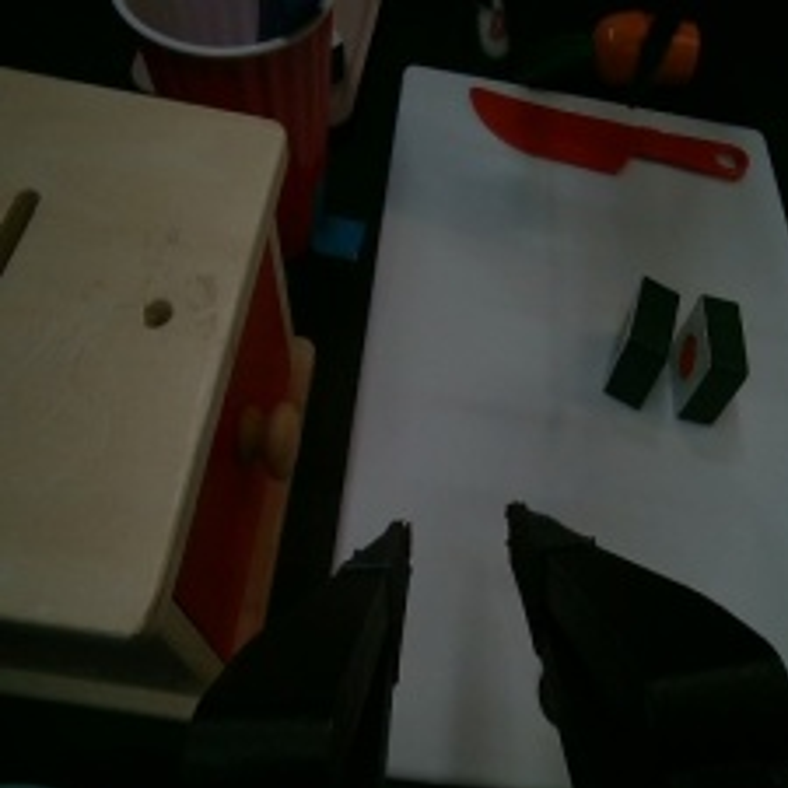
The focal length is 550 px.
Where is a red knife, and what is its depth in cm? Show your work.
Position in the image: (604, 138)
Endpoints: (482, 117), (739, 174)
Size in pixels = √((739 − 482)² + (174 − 117)²) = 263 px
True size ≈ 18.7 cm
Depth = focal length × true size / size in pixels = 550 × 18.7 / 263 = 39.1 cm
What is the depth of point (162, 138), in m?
0.195
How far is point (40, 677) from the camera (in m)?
0.219
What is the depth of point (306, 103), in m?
0.258
